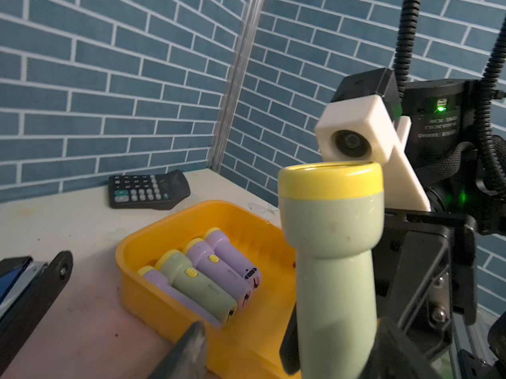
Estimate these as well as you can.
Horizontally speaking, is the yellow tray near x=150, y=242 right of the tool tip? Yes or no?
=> no
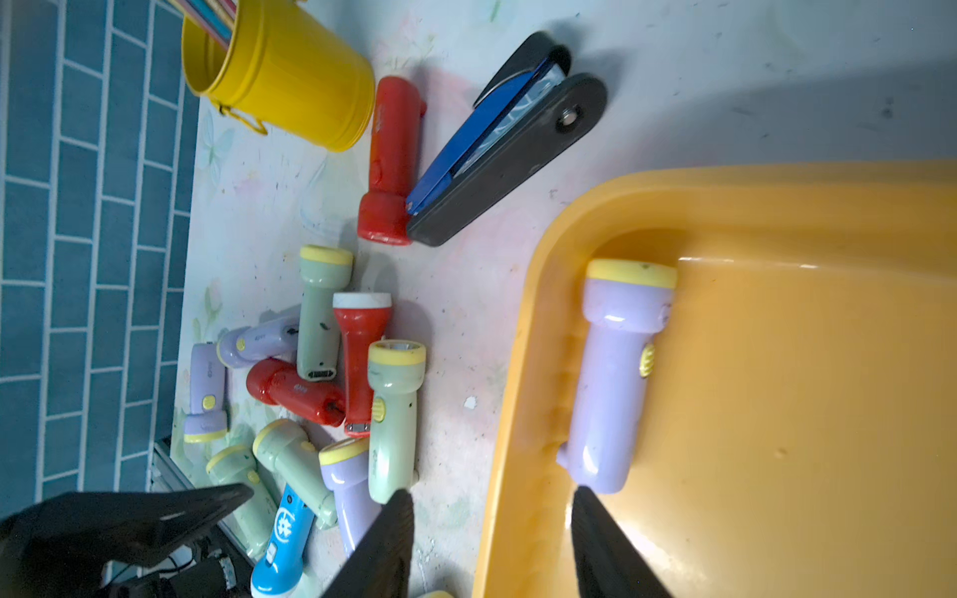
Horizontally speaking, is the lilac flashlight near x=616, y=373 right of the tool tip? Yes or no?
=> yes
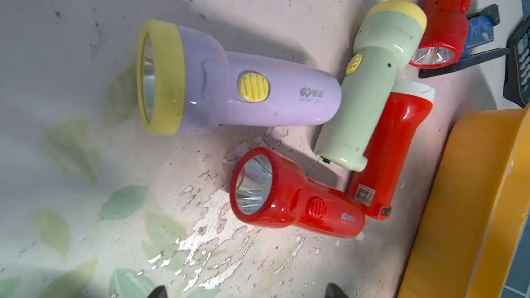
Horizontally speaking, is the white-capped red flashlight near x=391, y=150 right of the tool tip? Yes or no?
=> yes
